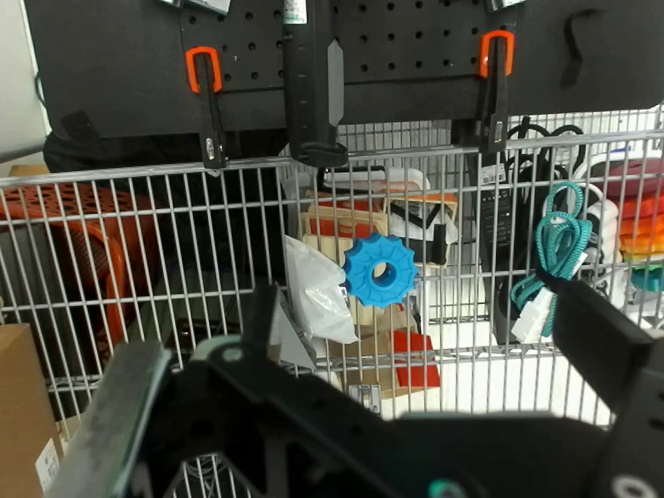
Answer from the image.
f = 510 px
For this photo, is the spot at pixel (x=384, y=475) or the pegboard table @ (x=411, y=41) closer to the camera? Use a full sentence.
Between the pegboard table @ (x=411, y=41) and the spot at pixel (x=384, y=475), the nearer to the camera turns out to be the spot at pixel (x=384, y=475).
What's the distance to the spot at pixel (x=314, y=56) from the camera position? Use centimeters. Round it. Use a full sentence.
The z-distance from the camera to the spot at pixel (x=314, y=56) is 43cm.
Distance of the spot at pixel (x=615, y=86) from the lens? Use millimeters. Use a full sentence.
From the viewpoint of this photo, the spot at pixel (x=615, y=86) is 489mm away.
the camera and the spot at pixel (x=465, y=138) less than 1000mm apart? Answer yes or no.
Yes.
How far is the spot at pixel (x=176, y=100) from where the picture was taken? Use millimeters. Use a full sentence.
The spot at pixel (x=176, y=100) is at a depth of 509mm.
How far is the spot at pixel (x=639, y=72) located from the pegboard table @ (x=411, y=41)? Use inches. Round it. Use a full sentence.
The real-world distance between the spot at pixel (x=639, y=72) and the pegboard table @ (x=411, y=41) is approximately 9in.
